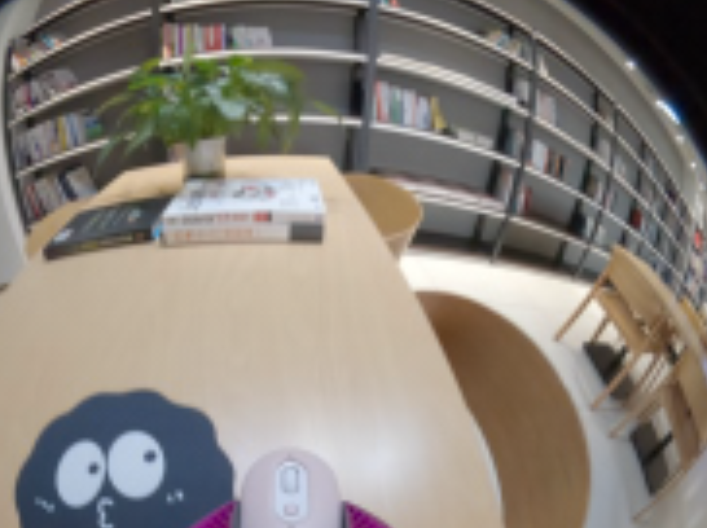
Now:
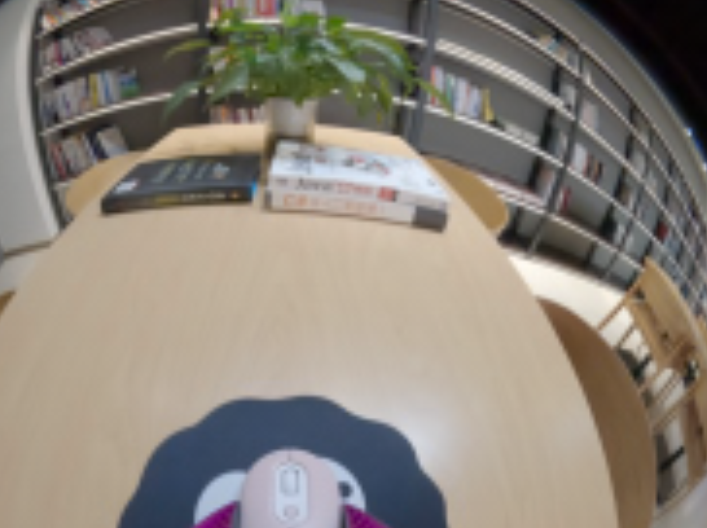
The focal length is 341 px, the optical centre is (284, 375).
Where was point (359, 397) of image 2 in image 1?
[184, 388]
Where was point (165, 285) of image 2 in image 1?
[73, 315]
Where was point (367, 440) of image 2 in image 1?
[179, 418]
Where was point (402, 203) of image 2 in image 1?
[276, 223]
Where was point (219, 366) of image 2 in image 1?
[93, 371]
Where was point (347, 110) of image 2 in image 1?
[298, 136]
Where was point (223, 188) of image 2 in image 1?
[131, 231]
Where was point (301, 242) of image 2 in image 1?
[180, 271]
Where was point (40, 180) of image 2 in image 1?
[17, 220]
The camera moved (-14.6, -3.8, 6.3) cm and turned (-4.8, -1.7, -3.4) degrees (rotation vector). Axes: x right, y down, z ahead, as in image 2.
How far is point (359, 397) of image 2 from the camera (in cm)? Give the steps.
Match in image 1: (184, 388)
Lens distortion: small
With the camera's turn undone = (184, 388) rotated by (4.8, 1.7, 3.4) degrees = (195, 354)
Disparity in x = 195 − 359 = -164 px
Pixels from centre = 195 − 284 = -89 px
Depth = (focal length × move right − pixels from centre × move ahead) / disparity = (341 × (-14.6) − (-89) × 6.3) / (-164) = (-4978.6 − (-560.7)) / (-164) = -4417.9 / (-164) = 26.9 cm
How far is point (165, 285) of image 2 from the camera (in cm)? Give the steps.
Match in image 1: (73, 315)
Lens distortion: too large to triangulate
Depth by eye ≈ 33.4 cm
